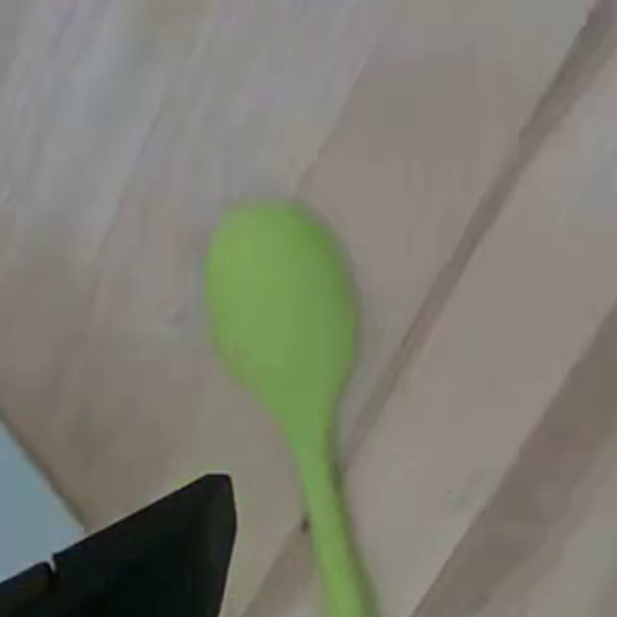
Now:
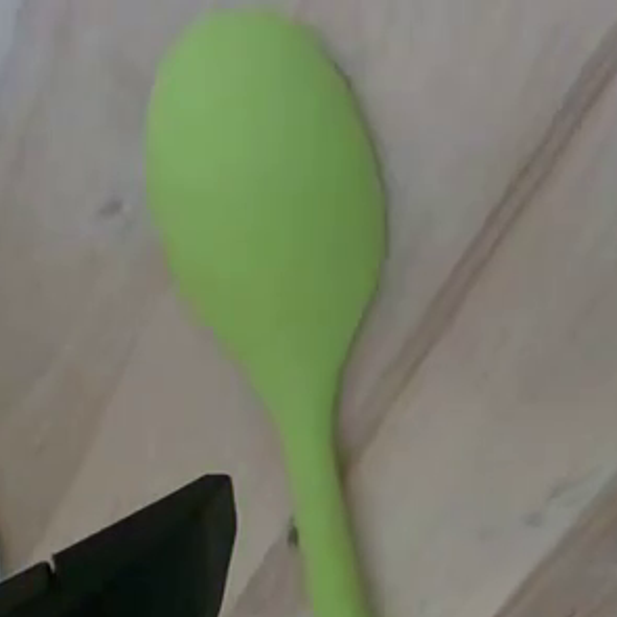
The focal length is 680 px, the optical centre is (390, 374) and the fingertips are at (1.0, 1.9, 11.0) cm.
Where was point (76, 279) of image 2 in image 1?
[154, 363]
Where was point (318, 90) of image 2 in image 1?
[312, 242]
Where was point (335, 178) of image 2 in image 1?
[326, 291]
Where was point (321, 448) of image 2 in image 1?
[322, 464]
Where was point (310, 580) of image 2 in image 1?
[319, 558]
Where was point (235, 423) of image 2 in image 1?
[261, 450]
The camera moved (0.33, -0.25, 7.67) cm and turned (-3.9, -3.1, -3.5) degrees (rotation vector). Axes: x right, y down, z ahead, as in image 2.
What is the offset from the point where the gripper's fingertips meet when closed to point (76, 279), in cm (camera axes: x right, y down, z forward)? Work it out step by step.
Same point in image 1: (154, 363)
Lens distortion: small
Corrected for the turn = (154, 363) rotated by (3.9, 3.1, 3.5) degrees = (196, 304)
Disparity in x = 196 - 76 = 120 px
Pixels from centre = 196 - 390 = -194 px
Depth = (focal length * move right - pixels from centre * move ahead) / disparity = (680 * 0.33 - (-194) * 7.67) / 120 = (224.4 - (-1487.98)) / 120 = 1712.38 / 120 = 14.3 cm
Right of the camera = (x - centre x) * depth / focal length = (76 - 390) * 14.3 / 680 = -6.6 cm
Down from the camera = (y - centre y) * depth / focal length = (279 - 374) * 14.3 / 680 = -2.0 cm
From the fingertips = (right, down, depth) - fingertips = (-6.6, -2.0, 14.3) - (1.0, 1.9, 11.0) = (-7.6, -3.9, 3.3) cm
If I closed now, would that point be between the fingertips? no
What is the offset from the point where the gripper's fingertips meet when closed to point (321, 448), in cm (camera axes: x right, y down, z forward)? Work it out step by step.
Same point in image 1: (322, 464)
Lens distortion: small
Corrected for the turn = (322, 464) rotated by (3.9, 3.1, 3.5) degrees = (355, 414)
Disparity in x = 355 - 321 = 34 px
Pixels from centre = 355 - 390 = -35 px
Depth = (focal length * move right - pixels from centre * move ahead) / disparity = (680 * 0.33 - (-35) * 7.67) / 34 = (224.4 - (-268.45)) / 34 = 492.85 / 34 = 14.5 cm
Right of the camera = (x - centre x) * depth / focal length = (321 - 390) * 14.5 / 680 = -1.5 cm
Down from the camera = (y - centre y) * depth / focal length = (448 - 374) * 14.5 / 680 = 1.6 cm
From the fingertips = (right, down, depth) - fingertips = (-1.5, 1.6, 14.5) - (1.0, 1.9, 11.0) = (-2.5, -0.3, 3.5) cm
If I closed now, would that point be between the fingertips? no
